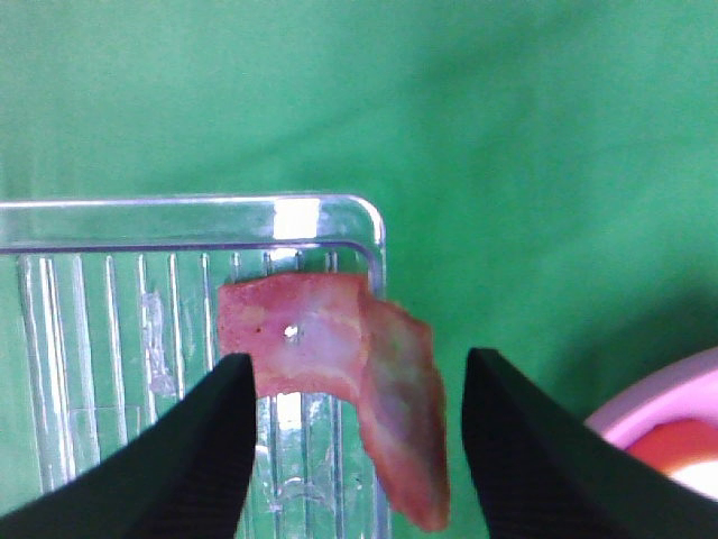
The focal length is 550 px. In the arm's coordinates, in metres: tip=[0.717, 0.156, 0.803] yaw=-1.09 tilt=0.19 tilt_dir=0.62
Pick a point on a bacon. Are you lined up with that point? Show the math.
Bacon: pixel (315, 331)
Spot straight below the gripper: (357, 311)
Gap right in the image ≈ -0.014 m
Gap up in the image ≈ -0.011 m
Image right, in the arm's axes = (cos(yaw), sin(yaw)) = (cos(-1.09), sin(-1.09)) = (0.462, -0.887)
Image up, in the arm's axes = (-sin(yaw), cos(yaw)) = (0.887, 0.462)
Move = gap right · image right + gap up · image up = -0.014 · (0.462, -0.887) + (-0.011) · (0.887, 0.462) = (-0.016, 0.007) m
Target = tip + move = (0.717, 0.156) + (-0.016, 0.007) = (0.701, 0.163) m
Length of the move = √((-0.016)² + 0.007²) = 0.017 m
Lined up (within 0.02 m)? 0.017 < 0.02, so yes
